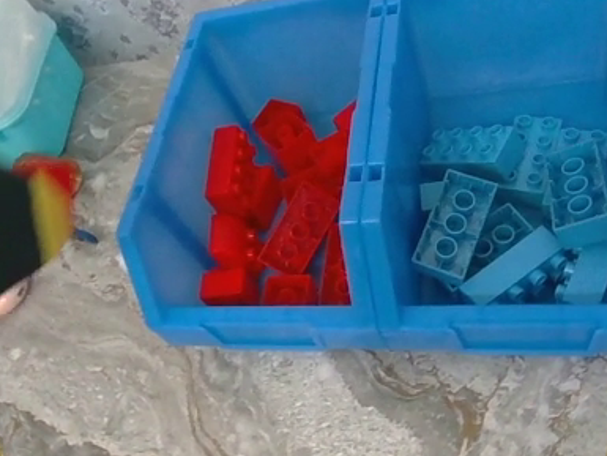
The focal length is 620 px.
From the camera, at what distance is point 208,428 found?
0.406 meters

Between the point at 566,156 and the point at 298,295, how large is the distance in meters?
0.191

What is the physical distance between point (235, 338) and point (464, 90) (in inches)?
10.24

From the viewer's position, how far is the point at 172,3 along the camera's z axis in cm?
61.7

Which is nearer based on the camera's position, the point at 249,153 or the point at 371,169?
the point at 371,169

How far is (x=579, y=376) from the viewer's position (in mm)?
350

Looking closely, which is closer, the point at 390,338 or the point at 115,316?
the point at 390,338

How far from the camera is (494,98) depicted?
0.472 meters

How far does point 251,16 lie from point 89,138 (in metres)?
0.251

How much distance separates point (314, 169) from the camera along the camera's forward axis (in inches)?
17.88

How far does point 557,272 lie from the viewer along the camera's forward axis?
1.190 feet

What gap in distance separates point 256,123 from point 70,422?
270mm

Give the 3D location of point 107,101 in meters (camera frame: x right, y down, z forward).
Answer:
(-0.206, -0.133, 0.644)

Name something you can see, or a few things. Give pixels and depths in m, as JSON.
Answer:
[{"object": "blue bin", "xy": [415, 322], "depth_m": 0.339}]

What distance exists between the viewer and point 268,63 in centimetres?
49.0

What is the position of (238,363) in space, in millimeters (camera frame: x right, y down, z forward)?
(-45, 93, 425)

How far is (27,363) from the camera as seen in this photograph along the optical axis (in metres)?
0.484

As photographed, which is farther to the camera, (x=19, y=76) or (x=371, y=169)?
(x=19, y=76)
